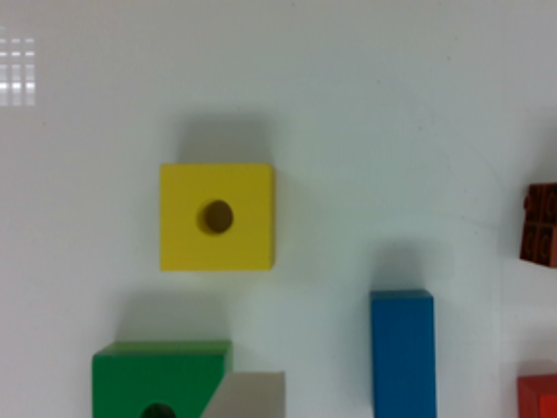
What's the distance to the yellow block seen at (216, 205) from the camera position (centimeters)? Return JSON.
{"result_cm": 29.2}
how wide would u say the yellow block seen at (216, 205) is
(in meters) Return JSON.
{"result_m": 0.050}
